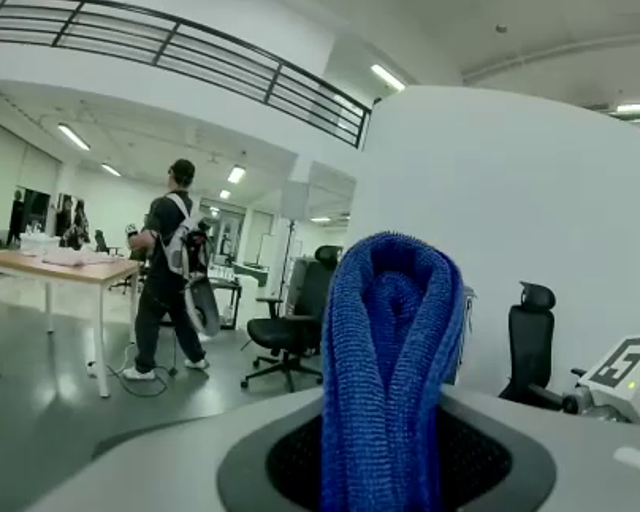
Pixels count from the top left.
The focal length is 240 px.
**Question:** Estimate depth: point (355, 48). (in feet) Round it. Number only.
**Answer:** 13

**Question:** In this picture, how far from the camera is point (531, 240)? (in feet) Round it. Number only.
**Answer:** 4

**Question:** Quick one: depth of point (393, 97)? (in feet) Round it. Number only.
**Answer:** 10

**Question:** How far off is point (499, 140) from whoever took this picture? (in feet) Round it. Number only.
**Answer:** 5

**Question:** Order point (561, 208) and point (300, 217) by distance to the camera: which is closest?
**Answer:** point (561, 208)

